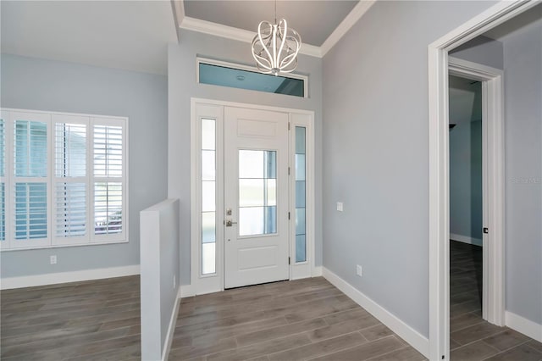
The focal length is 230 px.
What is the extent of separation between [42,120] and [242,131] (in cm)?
276

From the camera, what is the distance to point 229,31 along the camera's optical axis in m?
2.91

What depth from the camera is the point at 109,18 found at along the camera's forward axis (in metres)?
2.35

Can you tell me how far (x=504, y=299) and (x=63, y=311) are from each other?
180 inches

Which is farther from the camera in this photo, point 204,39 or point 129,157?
point 129,157

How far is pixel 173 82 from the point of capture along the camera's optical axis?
2.75 metres

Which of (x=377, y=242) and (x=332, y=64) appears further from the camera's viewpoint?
(x=332, y=64)

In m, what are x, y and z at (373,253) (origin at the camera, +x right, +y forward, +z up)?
(1.11, 2.42, -0.79)

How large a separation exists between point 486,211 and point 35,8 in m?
4.87

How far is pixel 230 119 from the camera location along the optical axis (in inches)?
117

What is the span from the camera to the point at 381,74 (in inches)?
91.0

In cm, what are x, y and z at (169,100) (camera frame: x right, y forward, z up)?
(-123, 273, 97)

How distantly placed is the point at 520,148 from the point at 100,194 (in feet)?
16.5

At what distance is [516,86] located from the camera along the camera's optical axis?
215 centimetres

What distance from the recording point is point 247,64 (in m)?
3.09

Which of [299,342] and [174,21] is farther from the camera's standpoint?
[174,21]

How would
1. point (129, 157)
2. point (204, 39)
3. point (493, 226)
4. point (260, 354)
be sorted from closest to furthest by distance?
point (260, 354) → point (493, 226) → point (204, 39) → point (129, 157)

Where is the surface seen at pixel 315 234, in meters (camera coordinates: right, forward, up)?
(0.67, 3.38, -0.81)

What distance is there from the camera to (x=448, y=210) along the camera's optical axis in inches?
70.5

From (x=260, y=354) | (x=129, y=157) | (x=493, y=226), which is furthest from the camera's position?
(x=129, y=157)

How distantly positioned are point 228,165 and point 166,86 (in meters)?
1.89

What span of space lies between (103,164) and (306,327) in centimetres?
348

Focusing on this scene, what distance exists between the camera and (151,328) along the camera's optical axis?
1572mm
